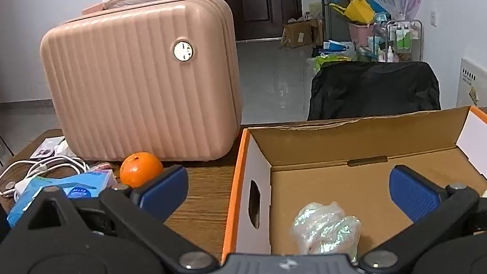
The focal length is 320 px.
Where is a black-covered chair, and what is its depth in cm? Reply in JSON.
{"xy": [372, 84], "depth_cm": 116.9}
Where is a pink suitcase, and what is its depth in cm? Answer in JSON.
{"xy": [143, 78], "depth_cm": 38.7}
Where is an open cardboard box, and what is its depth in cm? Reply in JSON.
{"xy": [359, 142], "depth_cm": 41.3}
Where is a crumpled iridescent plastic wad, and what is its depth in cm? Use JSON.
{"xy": [327, 231], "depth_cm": 25.4}
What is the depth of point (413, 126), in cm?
40.8
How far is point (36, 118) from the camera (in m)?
2.54
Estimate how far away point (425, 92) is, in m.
1.12
